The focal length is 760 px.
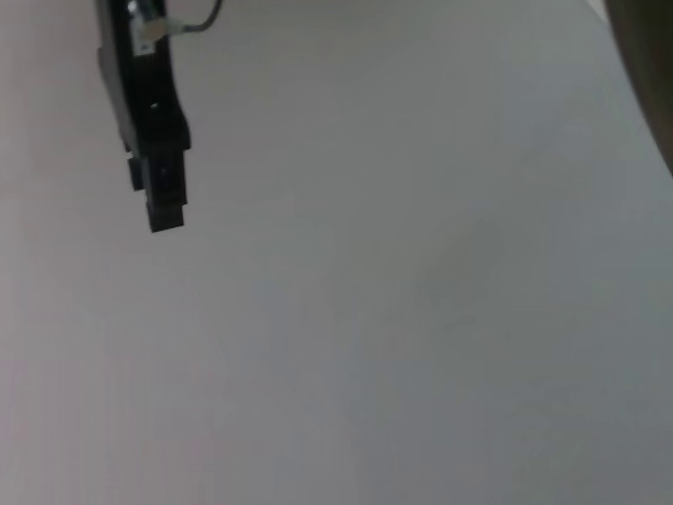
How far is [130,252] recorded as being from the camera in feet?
1.613

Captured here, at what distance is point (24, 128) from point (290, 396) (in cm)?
25.4

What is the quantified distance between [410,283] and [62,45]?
287mm

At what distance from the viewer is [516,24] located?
515 mm

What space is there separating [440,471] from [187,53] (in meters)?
0.318

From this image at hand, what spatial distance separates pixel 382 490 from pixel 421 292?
0.120m

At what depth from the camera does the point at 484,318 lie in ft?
1.535

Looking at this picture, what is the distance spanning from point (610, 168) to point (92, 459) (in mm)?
367

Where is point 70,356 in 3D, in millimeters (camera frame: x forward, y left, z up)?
(473, 163, -64)

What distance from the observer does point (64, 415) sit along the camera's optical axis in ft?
1.505

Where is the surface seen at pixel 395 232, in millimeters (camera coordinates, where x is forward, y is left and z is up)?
(481, -37, 13)

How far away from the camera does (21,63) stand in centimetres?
52.5

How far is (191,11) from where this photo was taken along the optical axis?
1.729 ft

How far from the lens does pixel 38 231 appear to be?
499 mm

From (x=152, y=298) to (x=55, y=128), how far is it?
138 mm

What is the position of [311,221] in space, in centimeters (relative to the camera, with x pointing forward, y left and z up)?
(48.4, 1.6, 2.0)

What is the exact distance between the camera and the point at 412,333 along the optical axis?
46.4cm

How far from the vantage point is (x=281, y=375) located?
18.06 inches
